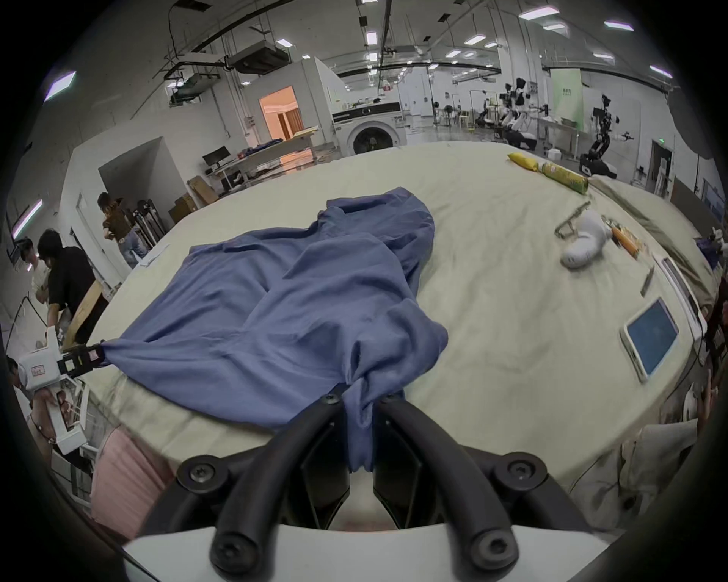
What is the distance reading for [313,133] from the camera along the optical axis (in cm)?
138.0

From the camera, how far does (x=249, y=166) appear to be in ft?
5.201

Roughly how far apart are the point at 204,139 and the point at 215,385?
7000mm

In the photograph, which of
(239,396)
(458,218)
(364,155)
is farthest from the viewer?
(364,155)

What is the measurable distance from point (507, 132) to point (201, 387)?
17.138ft

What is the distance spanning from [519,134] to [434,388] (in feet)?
16.301

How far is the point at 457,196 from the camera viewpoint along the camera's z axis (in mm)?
377

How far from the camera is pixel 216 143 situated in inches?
165.86

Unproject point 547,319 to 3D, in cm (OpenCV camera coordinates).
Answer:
(19.1, 3.0, 17.1)

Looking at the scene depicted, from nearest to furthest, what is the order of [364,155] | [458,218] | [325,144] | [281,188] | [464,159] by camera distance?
[458,218], [464,159], [281,188], [364,155], [325,144]

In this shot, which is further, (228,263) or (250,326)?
(228,263)

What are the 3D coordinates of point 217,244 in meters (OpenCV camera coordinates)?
(-0.334, -0.107, 0.412)

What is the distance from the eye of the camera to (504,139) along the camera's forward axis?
3.104 m

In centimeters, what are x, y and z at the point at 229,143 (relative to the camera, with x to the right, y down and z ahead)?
(-396.3, -438.1, 454.1)

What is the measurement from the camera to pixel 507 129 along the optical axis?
2.929m

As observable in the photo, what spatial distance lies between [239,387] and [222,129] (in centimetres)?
757.2

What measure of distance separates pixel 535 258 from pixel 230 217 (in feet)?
2.739

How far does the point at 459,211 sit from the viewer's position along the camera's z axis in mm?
335

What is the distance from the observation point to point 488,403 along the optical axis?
0.464ft

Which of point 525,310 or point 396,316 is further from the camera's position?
point 525,310

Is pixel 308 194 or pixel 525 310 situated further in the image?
pixel 308 194

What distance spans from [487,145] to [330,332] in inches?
42.48

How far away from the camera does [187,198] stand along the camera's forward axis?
367.6 centimetres
